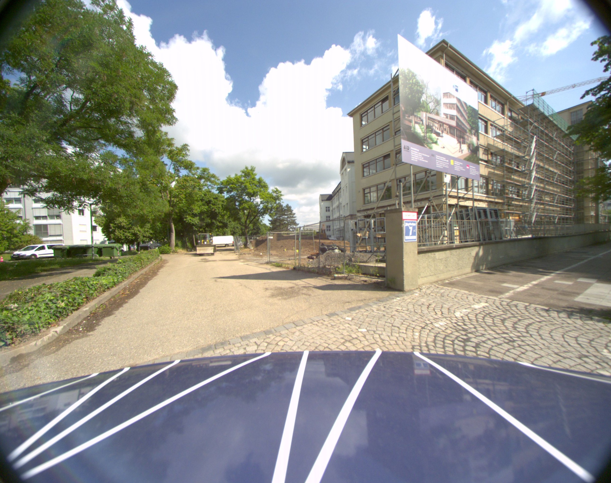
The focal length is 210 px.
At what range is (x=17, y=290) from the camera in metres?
6.76

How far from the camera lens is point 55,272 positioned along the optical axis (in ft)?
34.8

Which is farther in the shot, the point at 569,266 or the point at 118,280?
the point at 569,266

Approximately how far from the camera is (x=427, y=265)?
558 centimetres

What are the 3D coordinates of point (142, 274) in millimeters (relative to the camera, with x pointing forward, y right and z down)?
(9997, -7636, 1415)

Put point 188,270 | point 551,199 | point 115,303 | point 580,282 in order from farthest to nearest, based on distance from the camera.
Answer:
point 551,199 > point 188,270 > point 580,282 > point 115,303

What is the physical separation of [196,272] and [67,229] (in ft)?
165

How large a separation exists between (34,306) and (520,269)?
12765mm

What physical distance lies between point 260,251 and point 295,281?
18.7m

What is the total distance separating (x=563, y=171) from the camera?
150 ft

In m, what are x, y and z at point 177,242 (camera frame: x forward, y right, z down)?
(29.82, -18.00, -0.21)

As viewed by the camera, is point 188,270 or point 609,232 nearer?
point 188,270

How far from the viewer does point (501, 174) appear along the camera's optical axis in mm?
30752

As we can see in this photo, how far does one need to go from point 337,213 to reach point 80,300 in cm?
7653

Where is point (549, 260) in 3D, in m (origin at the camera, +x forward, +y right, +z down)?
(9.90, 11.21, 0.78)

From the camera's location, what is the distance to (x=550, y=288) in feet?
17.8

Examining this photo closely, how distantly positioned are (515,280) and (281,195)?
2735cm

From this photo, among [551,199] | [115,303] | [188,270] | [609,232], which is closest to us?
[115,303]

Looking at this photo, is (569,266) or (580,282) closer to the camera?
(580,282)

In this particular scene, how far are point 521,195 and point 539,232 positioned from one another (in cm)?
3430

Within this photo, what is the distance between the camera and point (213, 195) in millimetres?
39057

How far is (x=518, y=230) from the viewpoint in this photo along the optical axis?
9.33m

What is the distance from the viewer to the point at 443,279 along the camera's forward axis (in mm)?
5992
